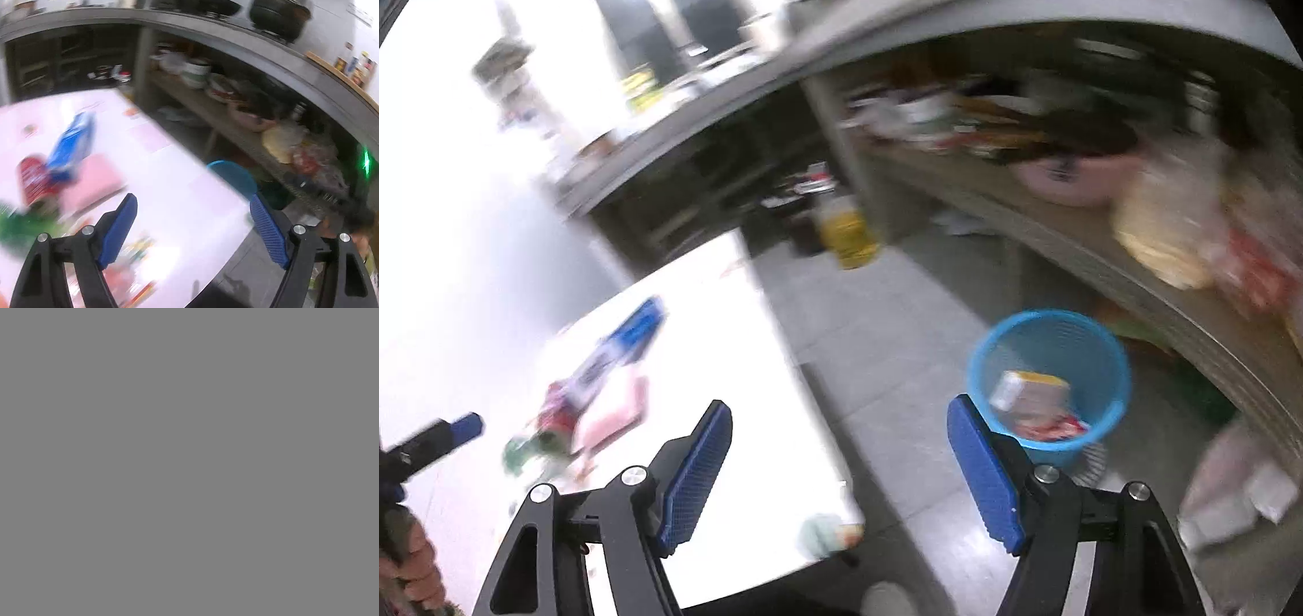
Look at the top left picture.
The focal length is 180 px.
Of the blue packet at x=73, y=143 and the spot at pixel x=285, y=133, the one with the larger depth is the spot at pixel x=285, y=133.
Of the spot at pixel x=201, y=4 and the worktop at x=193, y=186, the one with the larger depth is the spot at pixel x=201, y=4.
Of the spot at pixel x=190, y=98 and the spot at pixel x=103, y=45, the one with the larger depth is the spot at pixel x=103, y=45.
